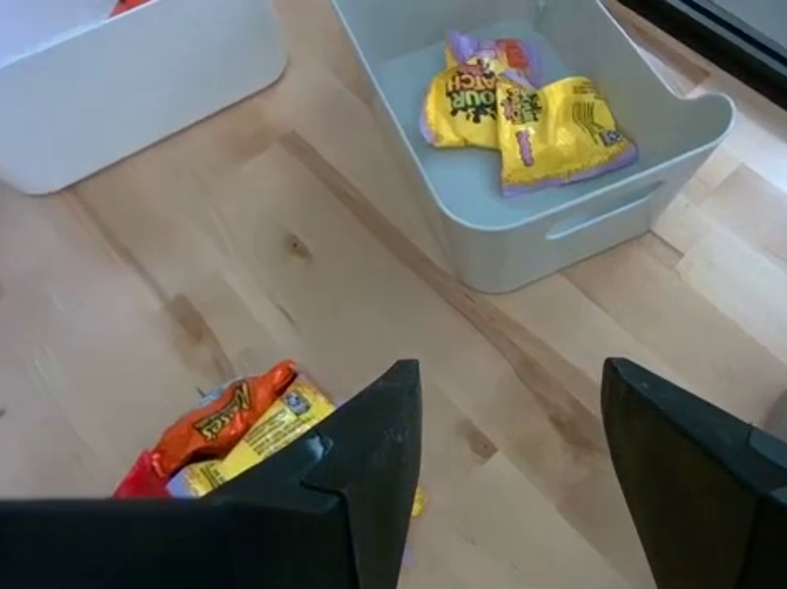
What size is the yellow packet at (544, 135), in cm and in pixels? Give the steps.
Actual size ≈ 6.8 cm
Endpoints: (498, 139), (615, 130)
Size in pixels = √((615 - 498)² + (139 - 130)²) = 117 px
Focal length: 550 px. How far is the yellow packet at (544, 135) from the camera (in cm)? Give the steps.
Depth = focal length · actual size / size in pixels = 550 · 6.8 / 117 = 32.0 cm
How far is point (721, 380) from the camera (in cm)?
26.6
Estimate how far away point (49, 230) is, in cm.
30.4
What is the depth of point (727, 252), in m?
0.295
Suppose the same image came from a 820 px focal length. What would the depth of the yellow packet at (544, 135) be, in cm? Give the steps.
Depth = focal length · actual size / size in pixels = 820 · 6.8 / 117 = 47.7 cm
